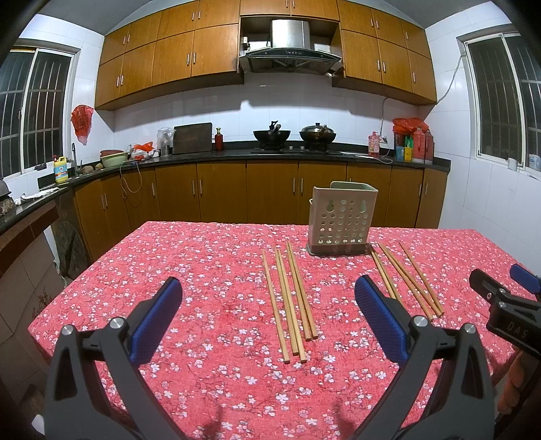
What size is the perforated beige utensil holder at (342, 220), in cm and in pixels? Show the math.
Actual span ≈ 16.0 cm
Opposite edges: (340, 255), (344, 181)
Span in the image = √((344 - 340)² + (255 - 181)²) = 74 px
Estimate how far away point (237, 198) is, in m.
1.571
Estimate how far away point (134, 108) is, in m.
1.767
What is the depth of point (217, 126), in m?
1.889
